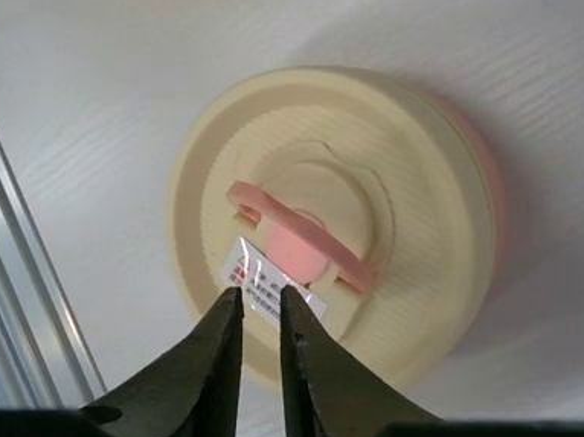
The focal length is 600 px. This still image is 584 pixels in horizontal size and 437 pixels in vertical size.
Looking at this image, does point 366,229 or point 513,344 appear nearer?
point 366,229

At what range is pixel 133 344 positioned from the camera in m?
0.335

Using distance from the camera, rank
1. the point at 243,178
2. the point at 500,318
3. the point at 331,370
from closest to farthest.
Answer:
the point at 331,370
the point at 243,178
the point at 500,318

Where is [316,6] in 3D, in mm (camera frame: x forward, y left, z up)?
(254, -10, 90)

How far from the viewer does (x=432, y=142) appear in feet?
0.570

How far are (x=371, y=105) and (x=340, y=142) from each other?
1.8 cm

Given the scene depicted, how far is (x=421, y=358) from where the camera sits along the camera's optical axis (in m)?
0.190

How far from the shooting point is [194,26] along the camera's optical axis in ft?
0.937

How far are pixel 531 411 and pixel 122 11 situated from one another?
0.267m

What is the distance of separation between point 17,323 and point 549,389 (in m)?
0.316

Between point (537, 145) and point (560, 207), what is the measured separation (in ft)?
0.079

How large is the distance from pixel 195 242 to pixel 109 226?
0.402 feet

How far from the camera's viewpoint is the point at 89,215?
33.8 cm

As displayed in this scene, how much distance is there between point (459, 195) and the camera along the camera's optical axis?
0.573 ft

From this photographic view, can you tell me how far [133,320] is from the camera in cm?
33.3

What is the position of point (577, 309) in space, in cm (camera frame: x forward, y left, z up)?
(22.1, -10.4, -3.4)

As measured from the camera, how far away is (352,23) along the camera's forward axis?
9.74 inches

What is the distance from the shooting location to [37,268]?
36.5 cm

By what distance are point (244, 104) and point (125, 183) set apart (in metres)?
0.141

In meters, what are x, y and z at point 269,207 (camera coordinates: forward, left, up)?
(0.190, 0.007, 0.003)

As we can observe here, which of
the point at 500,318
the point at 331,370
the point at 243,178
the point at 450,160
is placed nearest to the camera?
the point at 331,370

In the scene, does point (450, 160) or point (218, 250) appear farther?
point (218, 250)
